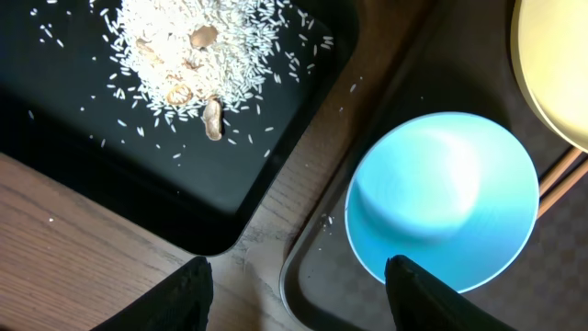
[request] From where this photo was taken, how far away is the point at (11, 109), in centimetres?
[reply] about 21.4 cm
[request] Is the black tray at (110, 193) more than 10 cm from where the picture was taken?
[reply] yes
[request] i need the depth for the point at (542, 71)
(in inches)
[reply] about 8.2 in
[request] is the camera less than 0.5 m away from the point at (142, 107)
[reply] yes
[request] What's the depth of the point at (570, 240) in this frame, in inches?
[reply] about 9.3 in
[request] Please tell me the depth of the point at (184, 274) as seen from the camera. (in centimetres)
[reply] about 7.9 cm
